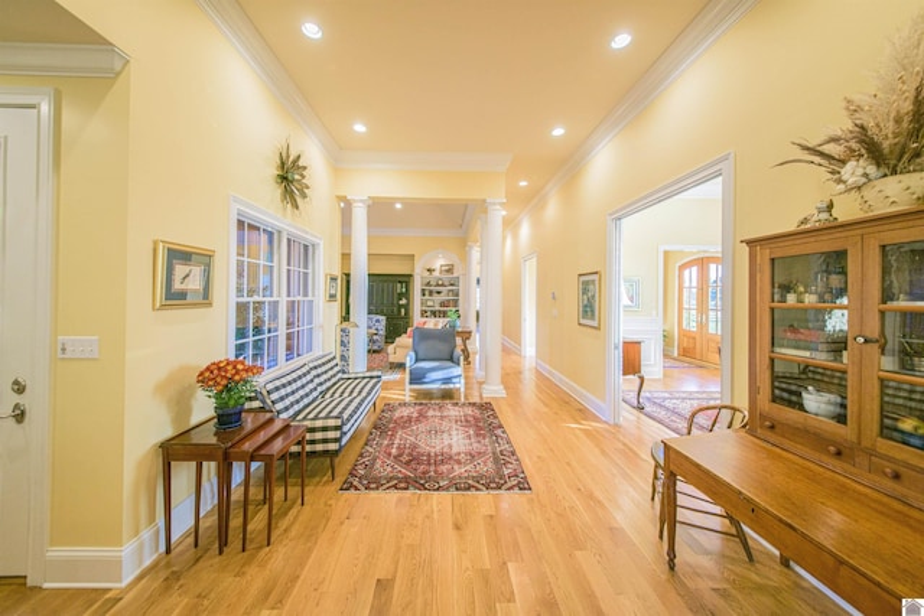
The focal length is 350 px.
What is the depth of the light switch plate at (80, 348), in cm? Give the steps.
Opposite edges: (57, 347), (99, 347)
Actual size ~ 20.2 cm
Size in the image = 99 - 57 = 42 px
Distance = focal length * actual size / size in the image = 350 * 20.2 / 42 = 168.3 cm
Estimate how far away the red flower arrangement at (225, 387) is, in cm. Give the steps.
Opposite edges: (197, 374), (261, 374)
Actual size ~ 38.1 cm
Size in the image = 261 - 197 = 64 px
Distance = focal length * actual size / size in the image = 350 * 38.1 / 64 = 208.4 cm
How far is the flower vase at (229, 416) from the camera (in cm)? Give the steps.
Opposite edges: (215, 417), (242, 417)
Actual size ~ 16.1 cm
Size in the image = 242 - 215 = 27 px
Distance = focal length * actual size / size in the image = 350 * 16.1 / 27 = 208.7 cm
